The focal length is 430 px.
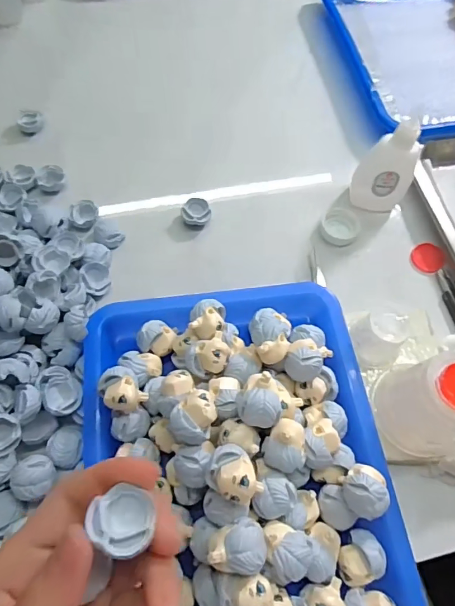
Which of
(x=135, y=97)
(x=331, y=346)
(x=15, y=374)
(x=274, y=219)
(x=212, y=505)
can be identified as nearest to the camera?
(x=212, y=505)

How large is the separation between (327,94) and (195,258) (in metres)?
0.228

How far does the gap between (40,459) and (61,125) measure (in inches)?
11.81

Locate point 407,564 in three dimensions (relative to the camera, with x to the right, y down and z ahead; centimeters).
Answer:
(9.6, 14.0, 23.9)

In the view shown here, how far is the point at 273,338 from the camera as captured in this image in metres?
0.262

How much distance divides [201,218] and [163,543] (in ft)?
0.785

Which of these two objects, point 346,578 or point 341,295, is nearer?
point 346,578

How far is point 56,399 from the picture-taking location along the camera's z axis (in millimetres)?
268

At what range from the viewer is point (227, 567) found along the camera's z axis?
21.2 cm

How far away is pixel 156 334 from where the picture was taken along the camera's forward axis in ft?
0.933

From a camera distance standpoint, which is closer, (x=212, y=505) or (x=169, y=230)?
(x=212, y=505)

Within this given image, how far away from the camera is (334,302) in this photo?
29.9 cm

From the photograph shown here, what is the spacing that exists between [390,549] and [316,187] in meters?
0.268

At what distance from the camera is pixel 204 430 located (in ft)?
0.780

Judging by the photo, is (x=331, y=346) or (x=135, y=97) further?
(x=135, y=97)

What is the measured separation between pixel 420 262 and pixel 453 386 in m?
0.139

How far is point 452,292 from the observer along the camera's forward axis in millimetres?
332

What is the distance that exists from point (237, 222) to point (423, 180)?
0.159 meters

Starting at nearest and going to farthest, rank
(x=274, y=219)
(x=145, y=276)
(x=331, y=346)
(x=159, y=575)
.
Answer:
(x=159, y=575) → (x=331, y=346) → (x=145, y=276) → (x=274, y=219)

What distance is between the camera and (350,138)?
0.397m

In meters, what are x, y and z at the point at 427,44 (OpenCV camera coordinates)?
(0.217, -0.280, 0.452)

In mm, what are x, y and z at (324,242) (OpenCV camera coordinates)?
(78, -50, 346)

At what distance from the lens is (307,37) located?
45.6 cm
